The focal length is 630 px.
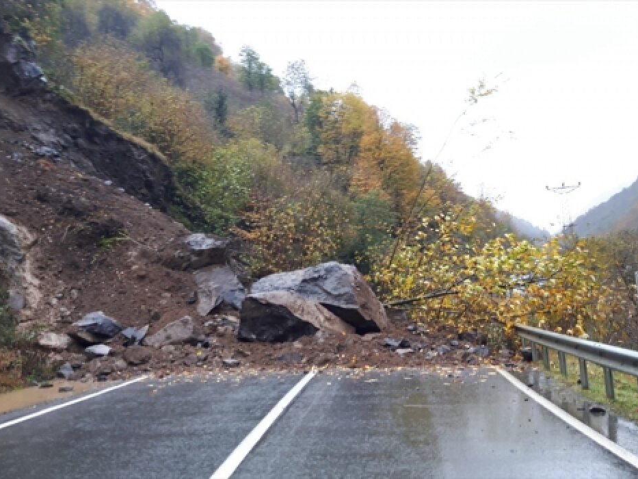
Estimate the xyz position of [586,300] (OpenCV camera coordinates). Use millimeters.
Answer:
(5809, 1317, 14013)

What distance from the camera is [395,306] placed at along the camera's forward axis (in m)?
18.3

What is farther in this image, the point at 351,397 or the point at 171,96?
the point at 171,96

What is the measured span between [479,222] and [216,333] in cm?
900

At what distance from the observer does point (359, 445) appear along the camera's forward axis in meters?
5.80

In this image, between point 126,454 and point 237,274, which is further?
point 237,274

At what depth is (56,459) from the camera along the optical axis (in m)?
5.57

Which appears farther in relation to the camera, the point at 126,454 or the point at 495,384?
the point at 495,384

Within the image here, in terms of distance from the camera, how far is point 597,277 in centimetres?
1506

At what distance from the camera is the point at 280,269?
23.3 metres

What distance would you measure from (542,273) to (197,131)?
2181 centimetres

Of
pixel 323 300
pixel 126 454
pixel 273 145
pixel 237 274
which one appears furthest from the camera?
pixel 273 145

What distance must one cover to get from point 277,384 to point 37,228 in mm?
12378

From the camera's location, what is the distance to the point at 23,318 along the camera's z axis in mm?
14934

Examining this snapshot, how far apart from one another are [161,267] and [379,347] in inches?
325

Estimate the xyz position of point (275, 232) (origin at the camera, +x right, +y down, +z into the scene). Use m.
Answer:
(-1.64, -0.27, 23.89)

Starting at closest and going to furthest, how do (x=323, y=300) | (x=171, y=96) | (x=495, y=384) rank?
(x=495, y=384) → (x=323, y=300) → (x=171, y=96)

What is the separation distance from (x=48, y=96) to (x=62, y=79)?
5.34m

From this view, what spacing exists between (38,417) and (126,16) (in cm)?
7830

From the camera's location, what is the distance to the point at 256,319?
14.6 m

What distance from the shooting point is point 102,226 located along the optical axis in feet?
65.6

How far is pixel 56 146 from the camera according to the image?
24365 millimetres

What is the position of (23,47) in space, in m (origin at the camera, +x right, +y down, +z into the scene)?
(-12.48, -8.11, 26.16)
